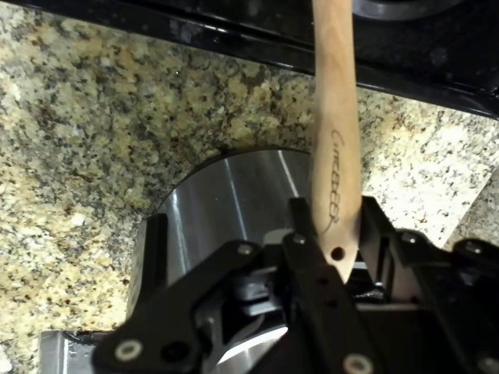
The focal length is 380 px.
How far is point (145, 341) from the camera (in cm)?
8.3
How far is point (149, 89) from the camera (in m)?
0.339
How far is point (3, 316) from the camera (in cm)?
45.2
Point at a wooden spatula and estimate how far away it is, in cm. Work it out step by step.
Pixel: (337, 155)
Edges: (314, 140), (358, 140)
Size in pixels = 358 - 314 = 44 px
True size: about 1.9 cm
Distance from the camera = focal length * true size / size in pixels = 380 * 1.9 / 44 = 16.4 cm
